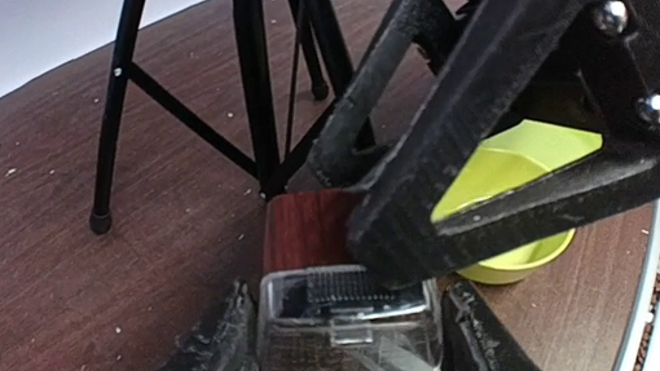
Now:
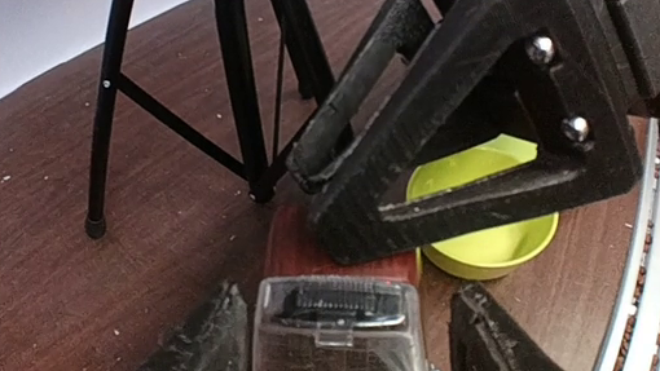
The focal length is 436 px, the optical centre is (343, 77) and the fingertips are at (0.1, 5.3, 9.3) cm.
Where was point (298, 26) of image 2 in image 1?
[318, 15]
